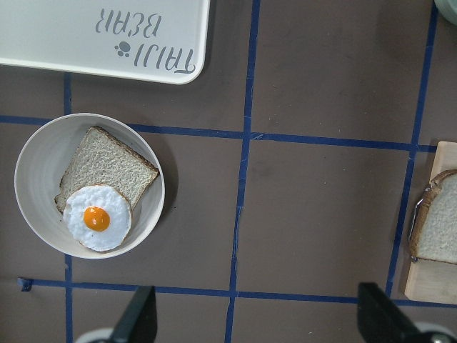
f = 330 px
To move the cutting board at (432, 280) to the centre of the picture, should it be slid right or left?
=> Left.
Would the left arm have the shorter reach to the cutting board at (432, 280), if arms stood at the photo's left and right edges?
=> No.
